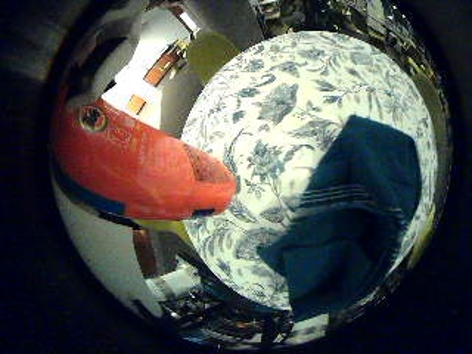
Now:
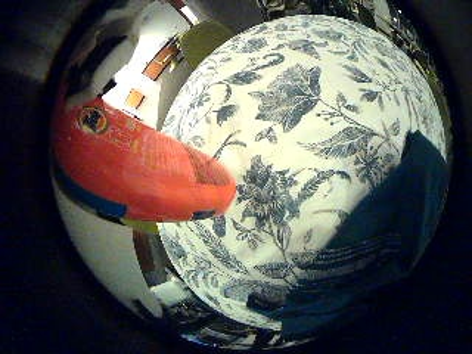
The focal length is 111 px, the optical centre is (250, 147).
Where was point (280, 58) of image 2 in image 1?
[273, 77]
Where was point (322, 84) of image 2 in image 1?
[298, 96]
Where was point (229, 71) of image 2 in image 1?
[237, 87]
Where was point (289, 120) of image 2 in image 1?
[277, 119]
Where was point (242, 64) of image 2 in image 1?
[246, 81]
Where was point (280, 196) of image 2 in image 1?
[273, 161]
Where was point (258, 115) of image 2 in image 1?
[259, 117]
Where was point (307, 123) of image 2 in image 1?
[287, 120]
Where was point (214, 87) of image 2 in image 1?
[228, 98]
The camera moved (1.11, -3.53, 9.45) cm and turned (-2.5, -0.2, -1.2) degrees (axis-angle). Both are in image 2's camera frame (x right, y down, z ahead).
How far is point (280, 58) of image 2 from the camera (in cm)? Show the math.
In image 1: (273, 77)
Lens distortion: too large to triangulate
Depth ≈ 16.0 cm
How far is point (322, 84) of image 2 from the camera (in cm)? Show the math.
In image 1: (298, 96)
Lens distortion: too large to triangulate
Depth ≈ 12.3 cm
